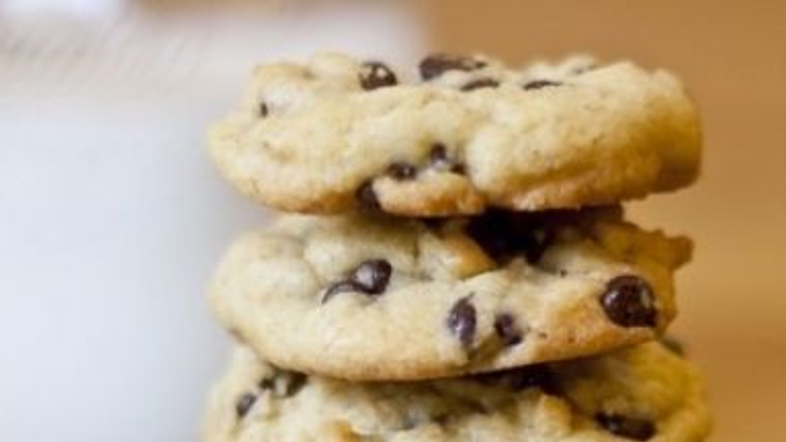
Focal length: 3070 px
1. Tell me the distance from the camera to the spot at (621, 256).
(1) 0.394m
(2) 0.679m
(1)
2. Give me the depth of the top cookie at (455, 136).
(1) 0.381m
(2) 0.181m
(1)
3. depth from camera for the spot at (572, 391)
(1) 0.195m
(2) 0.399m
(2)
4. What is the depth value of the spot at (639, 293)?
(1) 0.590m
(2) 0.385m
(2)
5. Using depth, how far is the spot at (639, 293) from the top cookie at (455, 136)?
(1) 0.180m
(2) 0.055m
(3) 0.030m
(4) 0.100m
(3)
